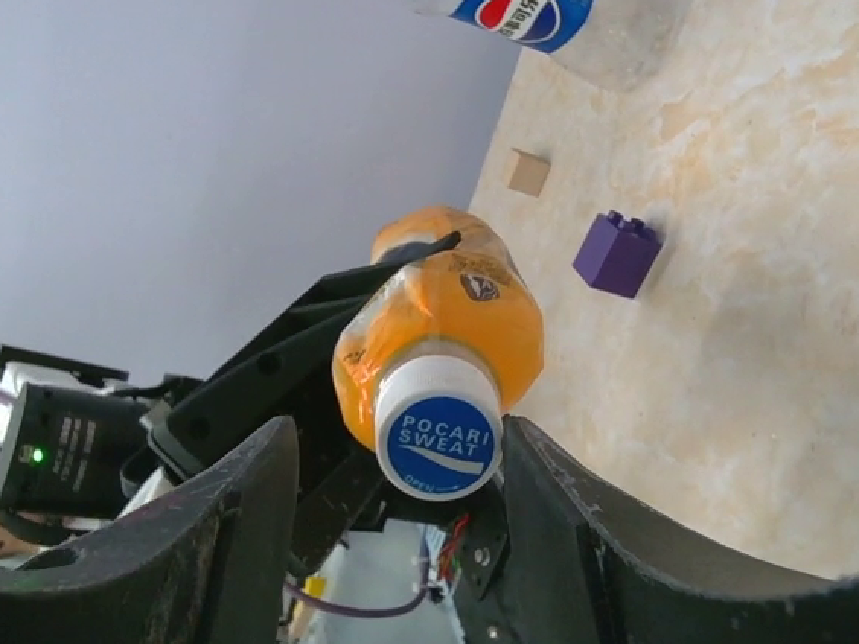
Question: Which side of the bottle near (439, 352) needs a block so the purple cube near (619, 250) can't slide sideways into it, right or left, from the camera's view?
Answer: Right

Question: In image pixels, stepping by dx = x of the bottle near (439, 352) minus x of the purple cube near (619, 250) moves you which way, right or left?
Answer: Left

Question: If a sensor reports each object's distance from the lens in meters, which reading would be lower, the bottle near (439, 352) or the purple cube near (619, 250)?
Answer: The bottle

